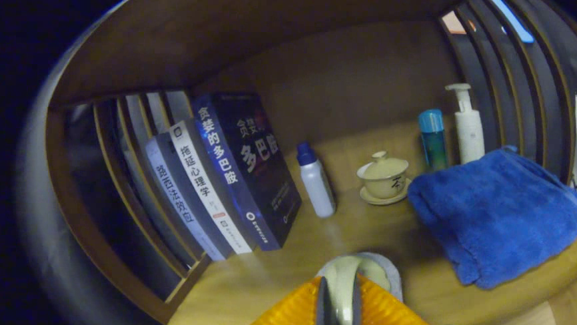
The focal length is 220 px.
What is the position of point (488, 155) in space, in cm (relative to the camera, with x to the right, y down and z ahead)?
(27.9, -2.7, 21.6)

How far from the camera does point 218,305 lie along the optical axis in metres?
0.212

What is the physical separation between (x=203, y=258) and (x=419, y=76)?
1.724 ft

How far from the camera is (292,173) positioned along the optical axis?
438 mm

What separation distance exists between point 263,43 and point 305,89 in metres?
0.135

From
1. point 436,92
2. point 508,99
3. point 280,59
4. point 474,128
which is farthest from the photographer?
point 280,59

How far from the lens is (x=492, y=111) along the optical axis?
8.97 inches

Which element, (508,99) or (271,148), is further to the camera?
(271,148)

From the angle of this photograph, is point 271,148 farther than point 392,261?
Yes

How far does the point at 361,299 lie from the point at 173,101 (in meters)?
0.462

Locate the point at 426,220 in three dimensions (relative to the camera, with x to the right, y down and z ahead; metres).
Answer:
(0.148, 0.069, 0.195)

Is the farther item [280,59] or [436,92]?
[280,59]

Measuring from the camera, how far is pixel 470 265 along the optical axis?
10.8 centimetres

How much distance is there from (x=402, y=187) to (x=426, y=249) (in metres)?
0.131

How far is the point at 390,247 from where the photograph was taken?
0.701 ft

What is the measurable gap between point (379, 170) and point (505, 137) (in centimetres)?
22.2

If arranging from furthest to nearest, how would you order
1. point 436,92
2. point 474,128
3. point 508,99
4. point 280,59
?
point 280,59 → point 436,92 → point 474,128 → point 508,99

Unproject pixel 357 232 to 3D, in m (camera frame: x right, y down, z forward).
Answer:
(0.092, 0.109, 0.272)

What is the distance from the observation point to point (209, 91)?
43.2cm

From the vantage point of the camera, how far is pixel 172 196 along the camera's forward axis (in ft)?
0.991

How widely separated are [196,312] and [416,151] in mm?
478

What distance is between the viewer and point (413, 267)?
16.7 centimetres

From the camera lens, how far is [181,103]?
16.00 inches
